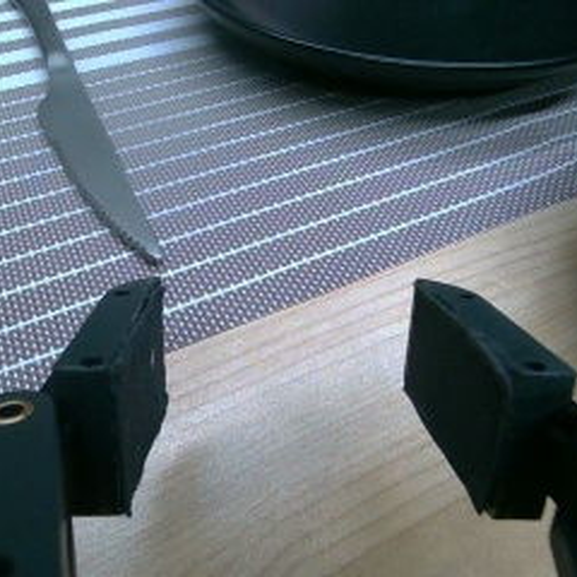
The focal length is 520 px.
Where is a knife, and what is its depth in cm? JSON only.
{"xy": [68, 114], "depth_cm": 20.0}
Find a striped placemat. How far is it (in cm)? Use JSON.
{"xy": [308, 181], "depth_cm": 17.8}
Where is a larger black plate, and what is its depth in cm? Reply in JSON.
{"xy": [429, 44], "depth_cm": 22.3}
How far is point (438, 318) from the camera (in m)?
0.086
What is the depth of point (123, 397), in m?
0.074
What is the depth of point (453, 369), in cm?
8.1
